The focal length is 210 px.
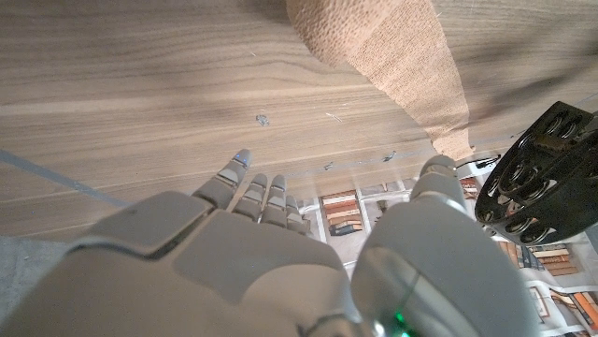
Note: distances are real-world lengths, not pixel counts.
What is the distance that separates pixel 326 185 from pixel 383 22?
0.478 m

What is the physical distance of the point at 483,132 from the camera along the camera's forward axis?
527 mm

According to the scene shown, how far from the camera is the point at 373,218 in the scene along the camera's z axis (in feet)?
2.504

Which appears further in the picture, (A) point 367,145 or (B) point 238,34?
(A) point 367,145

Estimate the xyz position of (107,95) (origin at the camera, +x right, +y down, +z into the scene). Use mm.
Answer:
(-166, -64, 177)

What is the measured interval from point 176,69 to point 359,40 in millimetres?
147

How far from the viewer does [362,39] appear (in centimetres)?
12.6

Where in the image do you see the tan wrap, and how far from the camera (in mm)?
[392, 56], 213 mm

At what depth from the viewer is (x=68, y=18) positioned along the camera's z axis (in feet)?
0.412

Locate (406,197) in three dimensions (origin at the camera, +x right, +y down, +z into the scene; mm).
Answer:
(407, 81, 812)

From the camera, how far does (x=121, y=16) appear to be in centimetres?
13.0

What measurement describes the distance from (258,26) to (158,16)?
0.212 ft

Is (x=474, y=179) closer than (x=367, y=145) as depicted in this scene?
No

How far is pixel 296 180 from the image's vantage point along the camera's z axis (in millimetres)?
511

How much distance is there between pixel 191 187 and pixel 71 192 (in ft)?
0.515

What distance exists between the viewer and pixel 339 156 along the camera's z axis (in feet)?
1.444

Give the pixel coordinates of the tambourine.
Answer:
(548, 178)

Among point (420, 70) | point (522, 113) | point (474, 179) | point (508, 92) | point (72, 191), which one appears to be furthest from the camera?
point (474, 179)

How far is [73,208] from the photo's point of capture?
0.357 m
